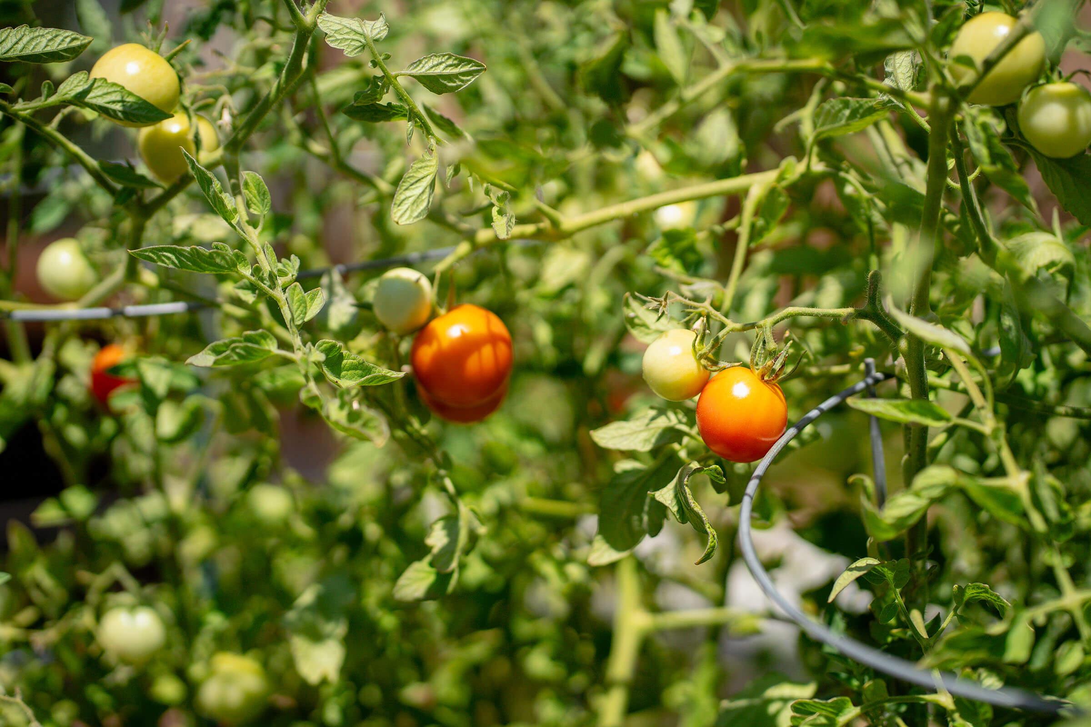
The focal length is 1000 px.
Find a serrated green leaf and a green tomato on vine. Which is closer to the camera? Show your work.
Serrated green leaf: pixel (108, 99), depth ≈ 48.5 cm
Green tomato on vine: pixel (1008, 66), depth ≈ 38.7 cm
Depths: 38.7 < 48.5
Closer: green tomato on vine
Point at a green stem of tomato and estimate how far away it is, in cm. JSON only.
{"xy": [923, 310], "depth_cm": 42.9}
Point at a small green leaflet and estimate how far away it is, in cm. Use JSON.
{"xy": [194, 257], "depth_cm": 45.0}
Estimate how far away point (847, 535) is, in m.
0.65
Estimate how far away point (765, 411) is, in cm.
44.2
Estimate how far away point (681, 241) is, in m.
0.59
